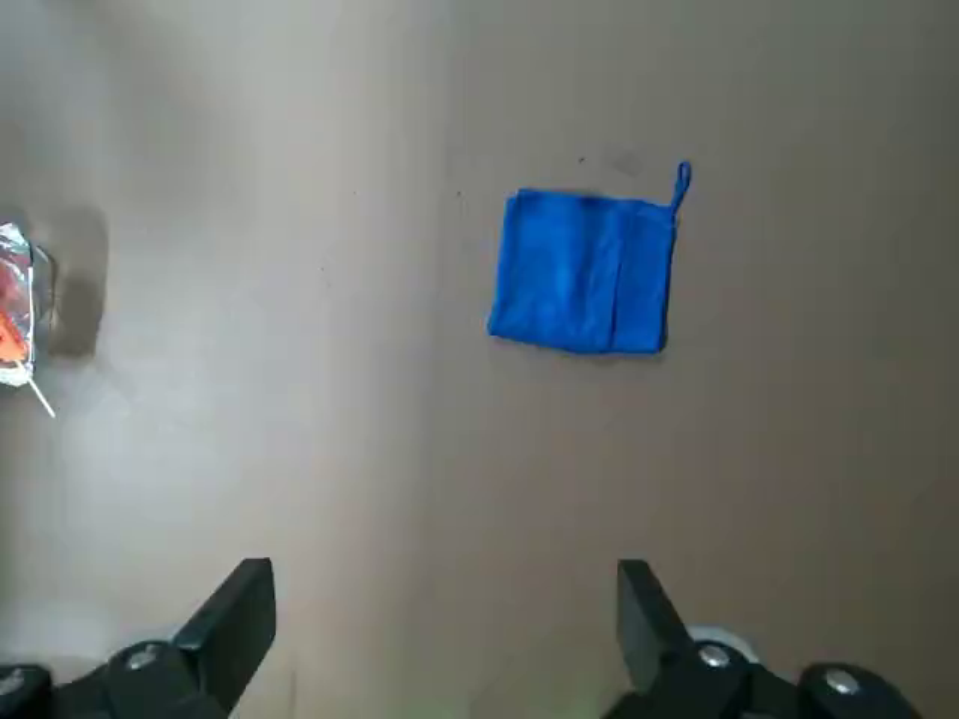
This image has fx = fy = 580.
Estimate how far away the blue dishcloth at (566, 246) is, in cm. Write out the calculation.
True size ≈ 16.7 cm
Opposite edges: (503, 237), (670, 263)
Apparent size = √((670 - 503)² + (263 - 237)²) = 169 px
Depth = focal length × true size / apparent size = 580 × 16.7 / 169 = 57.3 cm
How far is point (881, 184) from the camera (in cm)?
55.5
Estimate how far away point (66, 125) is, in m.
0.570
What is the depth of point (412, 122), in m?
0.560
